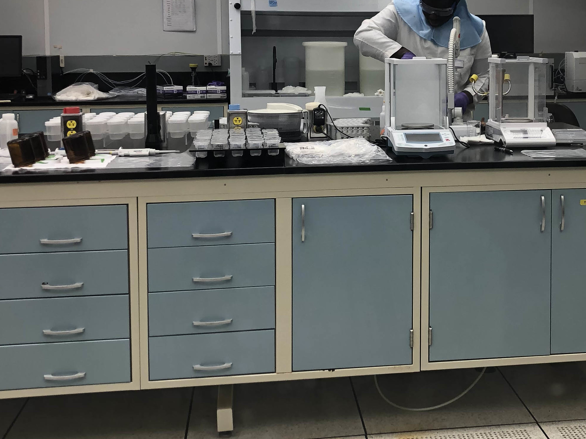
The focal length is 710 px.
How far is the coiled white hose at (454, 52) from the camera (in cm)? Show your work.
Edges: (456, 16), (449, 97)
Actual span: about 31.4 cm
Apparent span = sqrt((456 - 449)^2 + (97 - 16)^2) = 81 px
Distance from the camera = focal length * actual span / apparent span = 710 * 31.4 / 81 = 275.2 cm
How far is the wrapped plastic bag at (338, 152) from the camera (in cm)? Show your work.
Edges: (286, 154), (382, 150)
Actual span: about 33.4 cm
Apparent span = sqrt((382 - 286)^2 + (154 - 150)^2) = 96 px
Distance from the camera = focal length * actual span / apparent span = 710 * 33.4 / 96 = 247.0 cm
